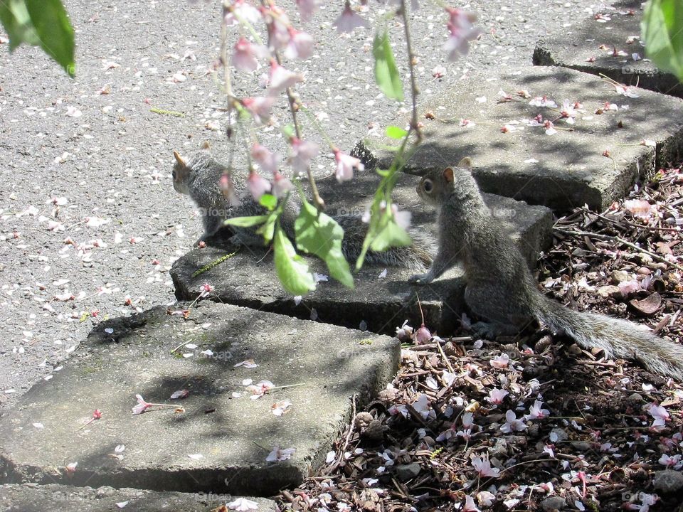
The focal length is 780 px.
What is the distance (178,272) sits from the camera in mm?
4352

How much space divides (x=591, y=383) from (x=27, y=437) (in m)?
2.44

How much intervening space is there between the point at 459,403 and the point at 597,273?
4.55ft

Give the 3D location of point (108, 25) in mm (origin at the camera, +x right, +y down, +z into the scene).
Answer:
(-2590, -2559, 8727)

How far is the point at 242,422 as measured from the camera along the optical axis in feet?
10.5

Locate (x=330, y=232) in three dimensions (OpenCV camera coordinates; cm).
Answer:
(-2, -3, 110)

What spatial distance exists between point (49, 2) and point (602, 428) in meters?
2.87

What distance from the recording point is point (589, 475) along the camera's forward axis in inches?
119

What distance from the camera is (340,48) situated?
8.01 m

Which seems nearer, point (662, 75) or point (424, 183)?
point (424, 183)

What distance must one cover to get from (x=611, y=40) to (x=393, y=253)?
3.40m

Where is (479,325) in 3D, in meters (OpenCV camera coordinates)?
(0.71, 0.36, 4.03)

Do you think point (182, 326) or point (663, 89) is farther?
point (663, 89)

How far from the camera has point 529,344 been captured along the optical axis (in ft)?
12.8

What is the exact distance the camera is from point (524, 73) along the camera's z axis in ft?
20.1

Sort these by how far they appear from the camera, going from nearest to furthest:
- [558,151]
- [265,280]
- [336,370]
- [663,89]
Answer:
[336,370], [265,280], [558,151], [663,89]

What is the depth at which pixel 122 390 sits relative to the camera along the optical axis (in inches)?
137

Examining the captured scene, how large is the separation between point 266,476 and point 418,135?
214 cm

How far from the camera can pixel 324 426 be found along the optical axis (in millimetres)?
3117

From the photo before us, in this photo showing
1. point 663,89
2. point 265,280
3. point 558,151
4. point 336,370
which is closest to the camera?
point 336,370

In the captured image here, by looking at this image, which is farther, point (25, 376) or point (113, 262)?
point (113, 262)

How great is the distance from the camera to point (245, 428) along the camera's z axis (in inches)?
124

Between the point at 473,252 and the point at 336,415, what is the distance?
1.26m
